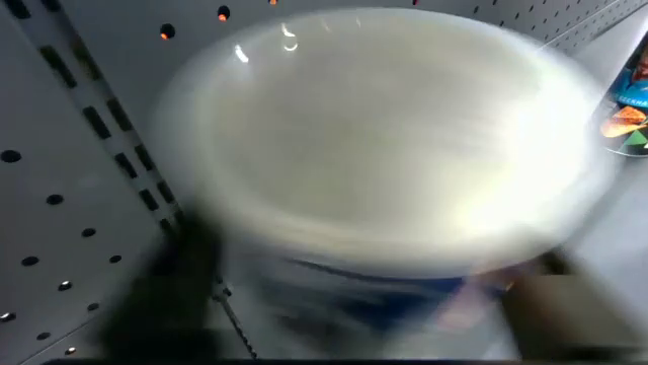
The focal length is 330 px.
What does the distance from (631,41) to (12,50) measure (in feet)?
2.421

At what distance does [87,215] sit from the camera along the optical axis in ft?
0.542

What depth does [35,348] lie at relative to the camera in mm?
187

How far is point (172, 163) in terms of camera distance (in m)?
0.180

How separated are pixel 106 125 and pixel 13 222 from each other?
59mm

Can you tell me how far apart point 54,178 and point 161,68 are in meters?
0.069

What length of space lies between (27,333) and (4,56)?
0.482 feet

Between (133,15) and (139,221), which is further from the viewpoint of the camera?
(139,221)

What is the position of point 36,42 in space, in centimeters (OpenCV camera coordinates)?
(-10.6, -5.5, 12.0)

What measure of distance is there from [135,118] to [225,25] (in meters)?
0.063

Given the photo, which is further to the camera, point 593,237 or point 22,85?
point 593,237

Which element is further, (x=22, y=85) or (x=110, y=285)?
(x=110, y=285)

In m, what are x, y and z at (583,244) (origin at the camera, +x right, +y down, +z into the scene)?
(0.211, 0.043, 0.269)

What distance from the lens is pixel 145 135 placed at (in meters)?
0.164

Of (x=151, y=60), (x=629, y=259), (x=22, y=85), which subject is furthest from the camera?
(x=629, y=259)

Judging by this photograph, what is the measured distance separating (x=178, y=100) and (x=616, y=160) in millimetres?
401

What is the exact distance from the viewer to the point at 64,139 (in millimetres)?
142

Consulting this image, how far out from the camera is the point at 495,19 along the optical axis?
0.306 m

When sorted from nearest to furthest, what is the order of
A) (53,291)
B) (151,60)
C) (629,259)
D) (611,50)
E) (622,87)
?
(151,60) → (53,291) → (629,259) → (622,87) → (611,50)

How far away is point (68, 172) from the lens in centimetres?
15.0

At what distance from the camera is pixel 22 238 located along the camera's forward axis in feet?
0.500

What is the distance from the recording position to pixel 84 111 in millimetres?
142

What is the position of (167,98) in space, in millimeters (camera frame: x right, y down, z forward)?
(-78, -46, 163)
